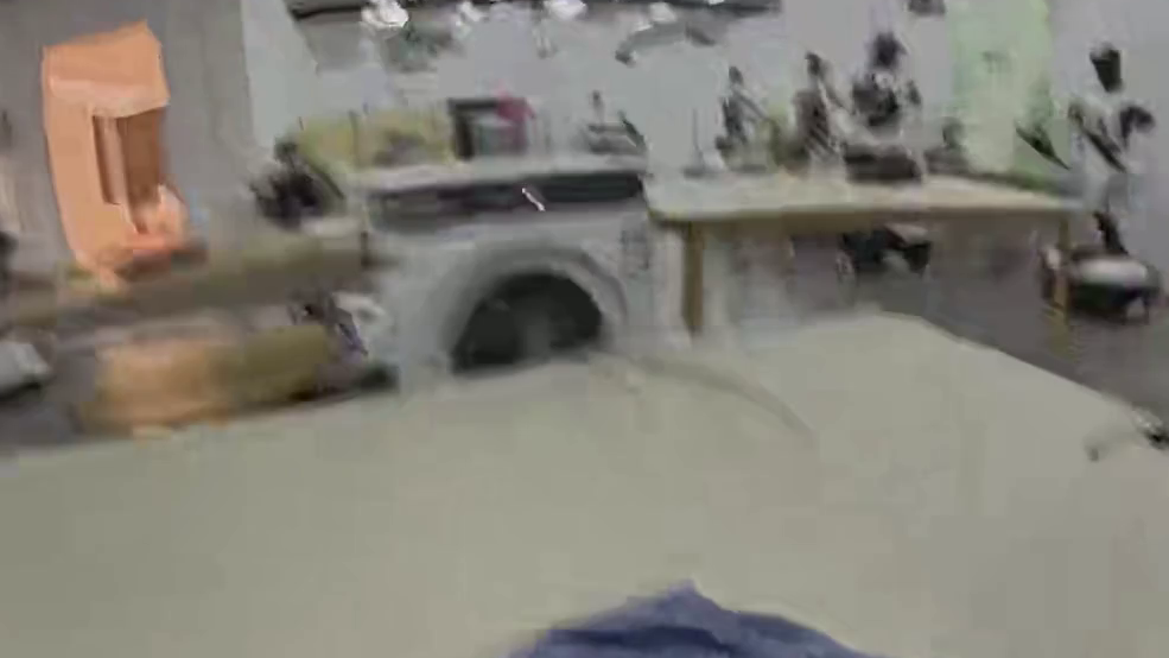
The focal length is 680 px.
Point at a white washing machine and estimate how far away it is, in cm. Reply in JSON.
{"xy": [522, 259], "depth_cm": 134.6}
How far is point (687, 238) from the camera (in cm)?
147.3
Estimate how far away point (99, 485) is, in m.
0.73
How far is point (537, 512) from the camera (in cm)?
63.2
